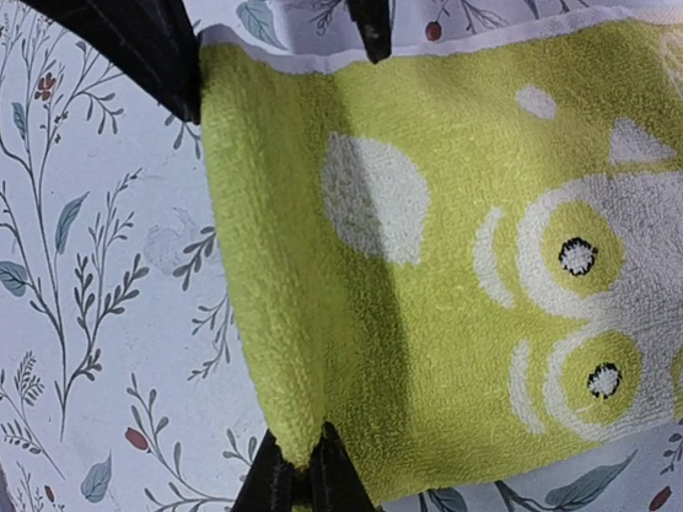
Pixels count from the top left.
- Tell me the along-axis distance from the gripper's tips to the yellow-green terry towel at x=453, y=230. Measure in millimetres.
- approx. 34 millimetres
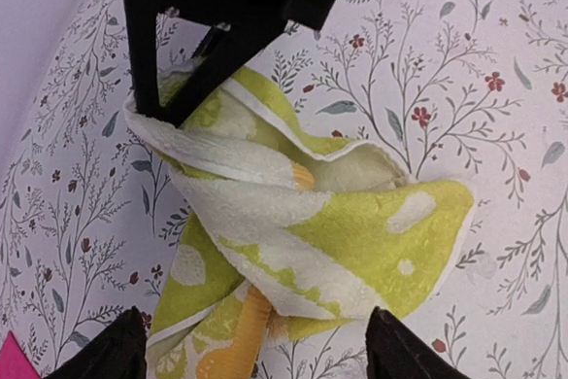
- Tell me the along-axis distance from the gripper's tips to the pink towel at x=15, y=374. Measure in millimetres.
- approx. 75 millimetres
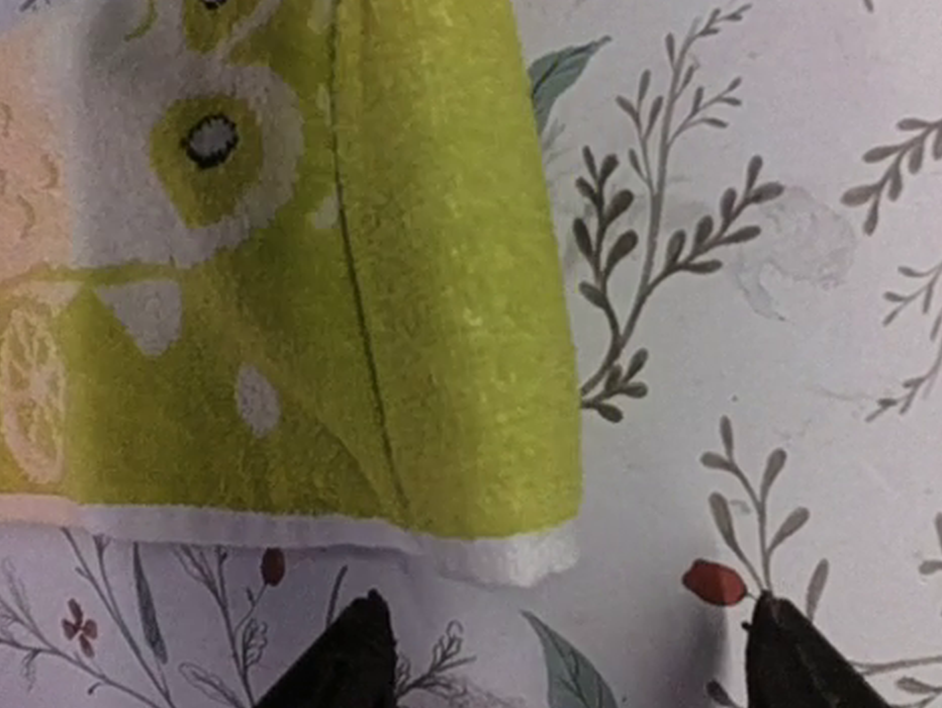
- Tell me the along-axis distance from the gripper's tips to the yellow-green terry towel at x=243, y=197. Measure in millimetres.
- approx. 50 millimetres
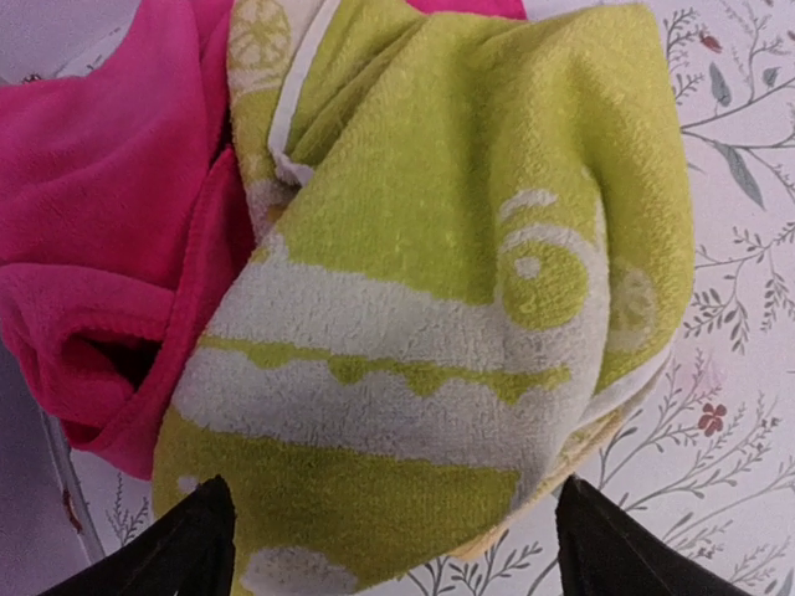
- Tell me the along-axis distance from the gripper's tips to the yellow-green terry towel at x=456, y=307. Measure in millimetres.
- approx. 40 millimetres
